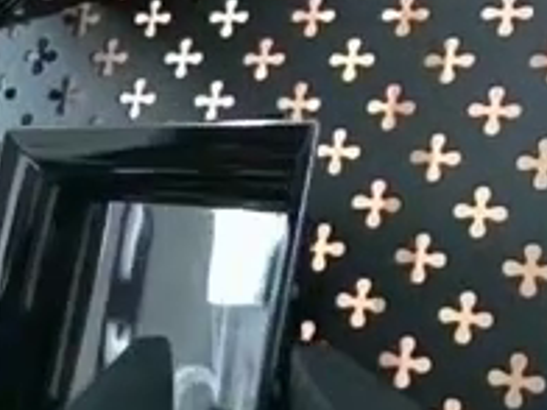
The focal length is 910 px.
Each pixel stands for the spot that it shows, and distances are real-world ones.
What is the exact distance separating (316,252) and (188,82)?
0.041 m

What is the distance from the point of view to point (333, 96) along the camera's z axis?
0.155 meters

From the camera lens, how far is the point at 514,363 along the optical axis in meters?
0.133

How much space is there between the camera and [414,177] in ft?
0.479

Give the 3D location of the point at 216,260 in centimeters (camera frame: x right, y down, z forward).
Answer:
(-0.9, 0.9, 14.0)

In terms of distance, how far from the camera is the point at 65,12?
0.589 feet

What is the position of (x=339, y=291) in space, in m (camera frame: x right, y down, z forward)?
(0.010, 0.014, 0.146)

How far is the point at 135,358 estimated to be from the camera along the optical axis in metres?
0.096

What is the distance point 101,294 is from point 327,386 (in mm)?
64

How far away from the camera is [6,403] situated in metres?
0.140

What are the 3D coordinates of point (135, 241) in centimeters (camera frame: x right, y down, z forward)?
(-2.3, 0.6, 14.7)

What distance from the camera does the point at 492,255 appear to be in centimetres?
13.8

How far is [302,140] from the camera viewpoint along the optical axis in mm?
131

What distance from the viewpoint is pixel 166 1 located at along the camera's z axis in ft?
0.564
